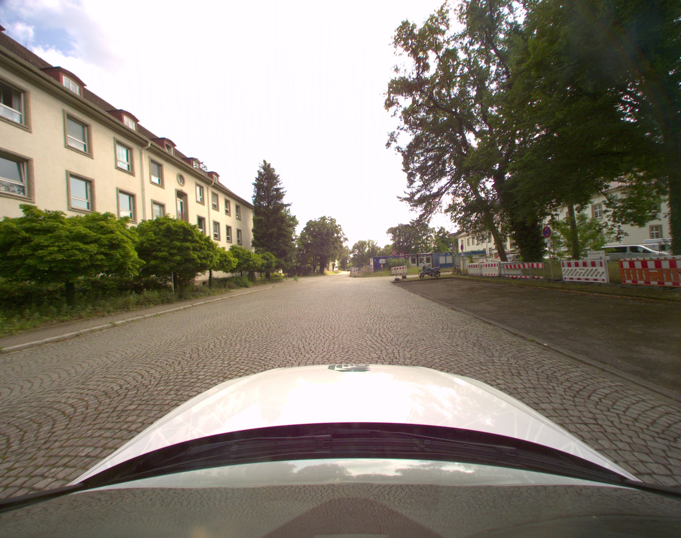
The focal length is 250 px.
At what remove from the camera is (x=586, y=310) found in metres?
6.93

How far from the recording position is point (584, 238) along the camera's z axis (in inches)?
983

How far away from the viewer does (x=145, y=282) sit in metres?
17.6

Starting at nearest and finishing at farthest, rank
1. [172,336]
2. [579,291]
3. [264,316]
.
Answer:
[172,336], [264,316], [579,291]

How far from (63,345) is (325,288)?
14.6 m

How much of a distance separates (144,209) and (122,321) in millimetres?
13633

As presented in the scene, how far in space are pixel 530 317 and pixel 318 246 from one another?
220ft

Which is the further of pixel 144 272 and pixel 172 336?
pixel 144 272

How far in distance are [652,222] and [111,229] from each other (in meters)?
53.0

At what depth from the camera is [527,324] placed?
609 centimetres

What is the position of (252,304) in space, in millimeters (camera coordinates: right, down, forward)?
(-4412, 1734, 12077)

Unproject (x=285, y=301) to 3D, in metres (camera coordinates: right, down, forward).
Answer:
(-2.89, 1.63, 12.42)

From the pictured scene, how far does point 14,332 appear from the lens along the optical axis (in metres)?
7.91

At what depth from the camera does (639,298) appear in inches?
310

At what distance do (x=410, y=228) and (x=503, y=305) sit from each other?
21023 mm

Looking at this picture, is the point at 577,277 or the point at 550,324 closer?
the point at 550,324

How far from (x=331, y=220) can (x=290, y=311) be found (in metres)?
68.0

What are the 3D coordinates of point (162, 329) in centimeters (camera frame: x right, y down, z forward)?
(-544, 181, 758)

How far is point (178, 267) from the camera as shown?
49.0 ft

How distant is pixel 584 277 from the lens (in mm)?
11455

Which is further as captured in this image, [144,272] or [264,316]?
[144,272]

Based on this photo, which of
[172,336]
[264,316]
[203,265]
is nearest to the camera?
[172,336]

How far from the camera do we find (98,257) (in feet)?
33.3
